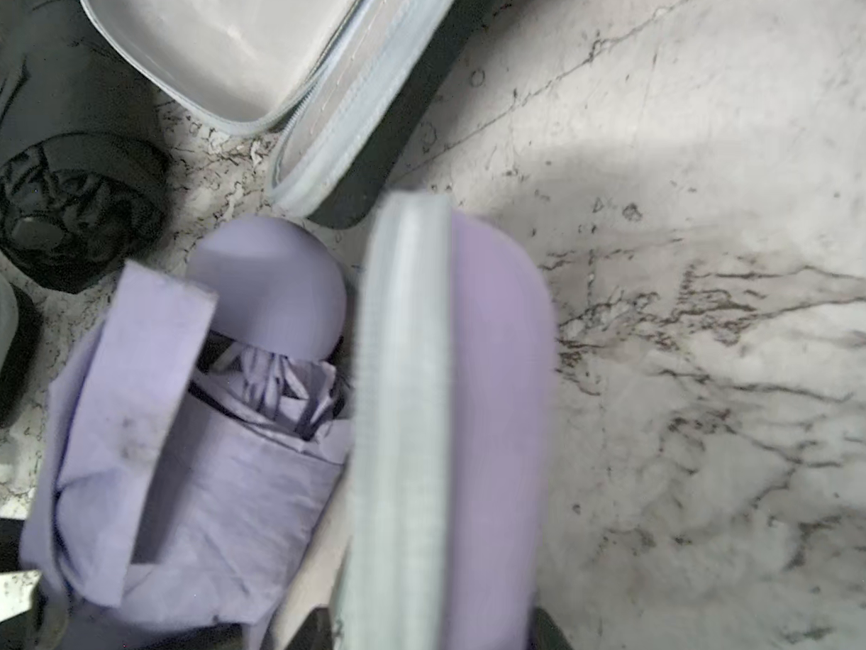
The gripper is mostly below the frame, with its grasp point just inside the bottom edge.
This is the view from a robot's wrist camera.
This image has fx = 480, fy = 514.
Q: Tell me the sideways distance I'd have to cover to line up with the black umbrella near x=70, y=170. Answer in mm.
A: left by 130
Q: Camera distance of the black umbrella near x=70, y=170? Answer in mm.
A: 172
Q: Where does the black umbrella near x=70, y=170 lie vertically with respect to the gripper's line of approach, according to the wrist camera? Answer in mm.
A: up by 71
